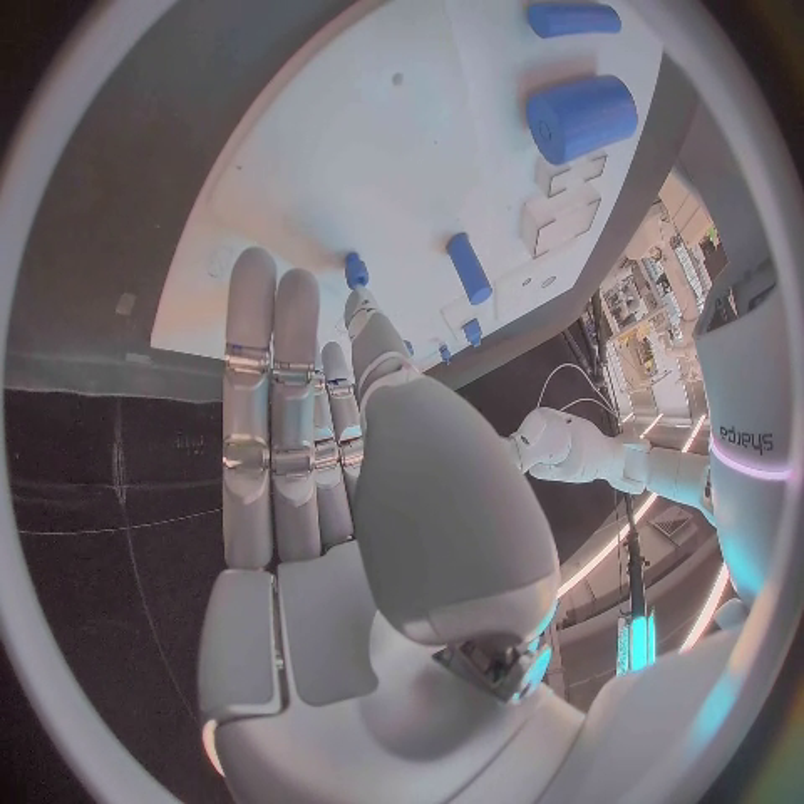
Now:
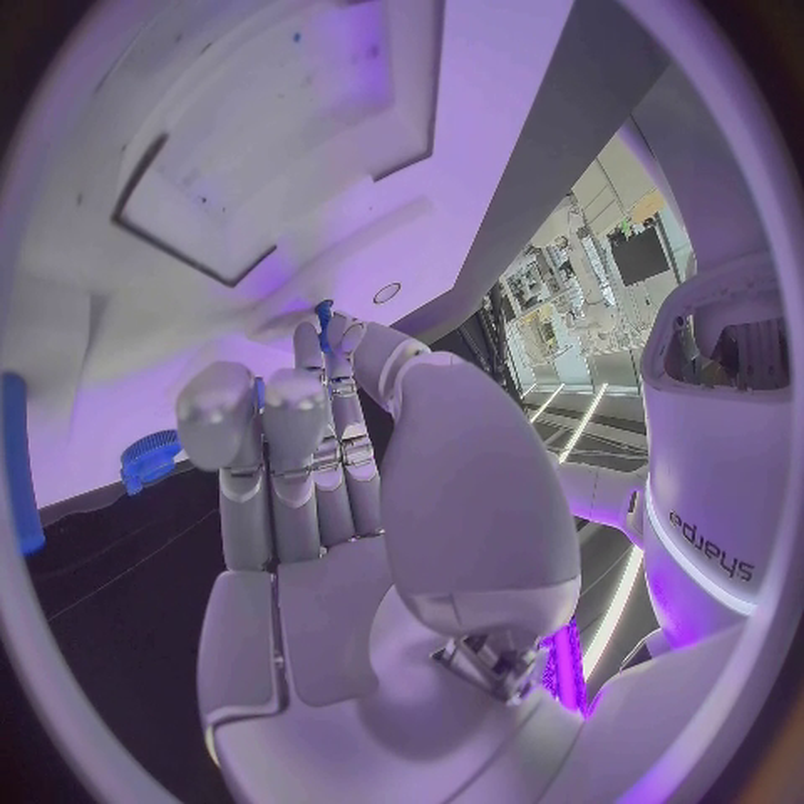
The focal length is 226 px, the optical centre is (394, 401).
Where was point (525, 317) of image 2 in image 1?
[622, 336]
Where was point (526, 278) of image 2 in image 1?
[623, 294]
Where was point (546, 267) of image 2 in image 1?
[643, 281]
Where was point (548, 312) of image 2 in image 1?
[646, 331]
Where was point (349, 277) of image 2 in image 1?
[538, 269]
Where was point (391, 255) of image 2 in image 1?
[555, 262]
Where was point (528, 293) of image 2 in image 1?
[625, 311]
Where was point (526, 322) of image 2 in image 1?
[624, 341]
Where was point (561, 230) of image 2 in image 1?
[654, 240]
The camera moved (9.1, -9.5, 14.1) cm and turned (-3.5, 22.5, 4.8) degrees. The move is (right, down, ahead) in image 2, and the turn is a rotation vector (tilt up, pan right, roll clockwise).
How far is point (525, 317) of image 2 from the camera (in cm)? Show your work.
In image 1: (622, 336)
Lens distortion: too large to triangulate
Depth ≈ 265.1 cm
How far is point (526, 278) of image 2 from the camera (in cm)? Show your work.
In image 1: (623, 294)
Lens distortion: too large to triangulate
Depth ≈ 318.6 cm
